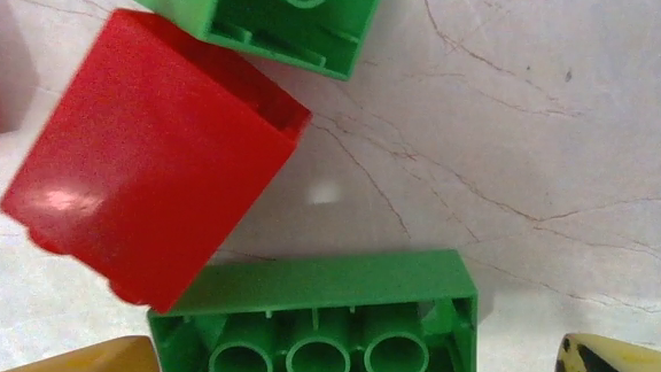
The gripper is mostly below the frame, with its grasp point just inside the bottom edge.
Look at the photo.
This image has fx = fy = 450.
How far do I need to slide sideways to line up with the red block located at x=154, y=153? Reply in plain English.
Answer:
The left/right gap between the gripper fingers and the red block located at x=154, y=153 measures 3.1 centimeters to the left.
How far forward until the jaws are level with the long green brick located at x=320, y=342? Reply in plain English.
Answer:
In the gripper's forward direction, the gap from the tips to the long green brick located at x=320, y=342 measures 0.6 centimeters.
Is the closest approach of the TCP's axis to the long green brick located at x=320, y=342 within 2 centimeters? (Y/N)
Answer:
Y
